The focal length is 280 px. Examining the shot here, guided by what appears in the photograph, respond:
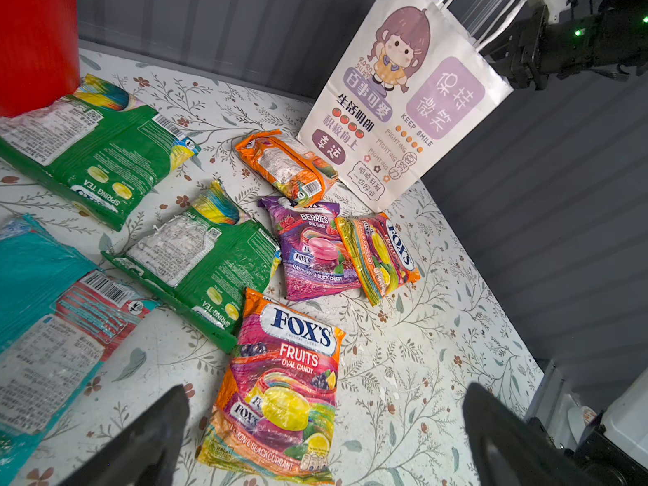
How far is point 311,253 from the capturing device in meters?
0.37

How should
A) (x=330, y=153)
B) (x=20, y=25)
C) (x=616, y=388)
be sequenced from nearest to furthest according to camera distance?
(x=20, y=25)
(x=330, y=153)
(x=616, y=388)

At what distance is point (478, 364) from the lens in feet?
1.62

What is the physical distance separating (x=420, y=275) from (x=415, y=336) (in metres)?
0.13

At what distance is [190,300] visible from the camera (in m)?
0.26

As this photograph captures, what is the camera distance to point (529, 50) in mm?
368

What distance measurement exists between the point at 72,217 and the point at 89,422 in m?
0.17

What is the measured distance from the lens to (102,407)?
219mm

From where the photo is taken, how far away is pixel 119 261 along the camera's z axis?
25.0 cm

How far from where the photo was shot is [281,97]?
57.0cm

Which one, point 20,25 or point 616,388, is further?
point 616,388

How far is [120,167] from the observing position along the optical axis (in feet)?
0.94

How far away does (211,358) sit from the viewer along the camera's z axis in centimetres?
27.4

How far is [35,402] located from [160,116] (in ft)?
0.93

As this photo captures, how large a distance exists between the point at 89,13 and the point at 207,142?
21.9 cm

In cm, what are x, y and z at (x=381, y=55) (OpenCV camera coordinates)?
(8.5, -25.7, 40.5)

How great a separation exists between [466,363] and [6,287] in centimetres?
57.1

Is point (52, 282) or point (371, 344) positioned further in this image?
point (371, 344)

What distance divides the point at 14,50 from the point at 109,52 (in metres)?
0.17

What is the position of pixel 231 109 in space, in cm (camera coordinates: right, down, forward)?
(-15.6, -21.2, 46.9)

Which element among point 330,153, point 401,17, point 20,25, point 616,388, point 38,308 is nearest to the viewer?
point 38,308

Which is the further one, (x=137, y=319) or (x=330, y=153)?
(x=330, y=153)

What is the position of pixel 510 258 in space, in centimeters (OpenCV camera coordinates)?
(46.1, 3.6, 68.1)
